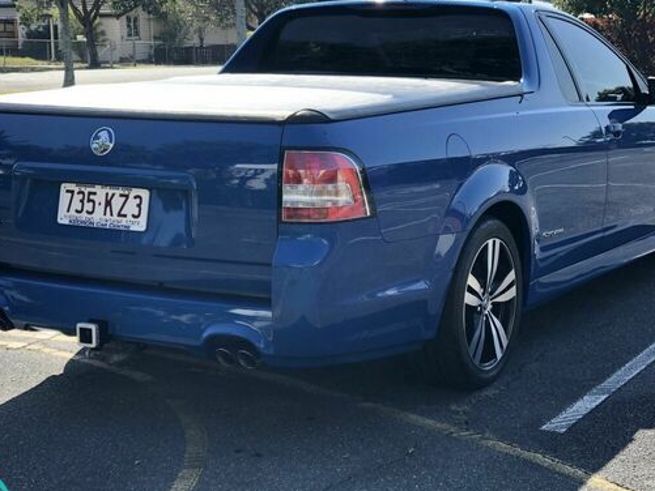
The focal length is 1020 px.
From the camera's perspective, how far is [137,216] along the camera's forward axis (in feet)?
12.9

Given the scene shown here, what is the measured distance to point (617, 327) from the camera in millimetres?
5630

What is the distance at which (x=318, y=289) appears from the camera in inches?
143

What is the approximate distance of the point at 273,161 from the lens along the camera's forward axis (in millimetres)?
3691

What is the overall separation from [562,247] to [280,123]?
202 cm

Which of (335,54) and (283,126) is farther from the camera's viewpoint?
(335,54)

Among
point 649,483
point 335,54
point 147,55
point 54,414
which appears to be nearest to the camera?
point 649,483

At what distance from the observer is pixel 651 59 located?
114 feet

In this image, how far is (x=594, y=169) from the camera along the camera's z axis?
533cm

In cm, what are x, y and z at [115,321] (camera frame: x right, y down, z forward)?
(-82, 30, 395)

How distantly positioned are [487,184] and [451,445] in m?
1.12

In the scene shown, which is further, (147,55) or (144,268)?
(147,55)

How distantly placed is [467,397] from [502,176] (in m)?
0.98

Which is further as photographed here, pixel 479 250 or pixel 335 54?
pixel 335 54

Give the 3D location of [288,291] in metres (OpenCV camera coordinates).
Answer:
(-0.14, 0.17, 3.65)

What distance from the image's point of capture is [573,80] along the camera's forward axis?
5.45m

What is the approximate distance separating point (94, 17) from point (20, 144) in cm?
5644

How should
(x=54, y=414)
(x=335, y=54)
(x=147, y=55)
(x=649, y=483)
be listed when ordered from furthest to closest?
1. (x=147, y=55)
2. (x=335, y=54)
3. (x=54, y=414)
4. (x=649, y=483)

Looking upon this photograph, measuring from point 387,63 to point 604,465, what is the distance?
2675mm

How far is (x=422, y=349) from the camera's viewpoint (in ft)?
14.3

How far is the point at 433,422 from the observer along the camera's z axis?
422 centimetres

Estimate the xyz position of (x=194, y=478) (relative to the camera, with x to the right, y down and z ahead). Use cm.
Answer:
(-48, 83, 367)

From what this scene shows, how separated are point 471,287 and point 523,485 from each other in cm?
104
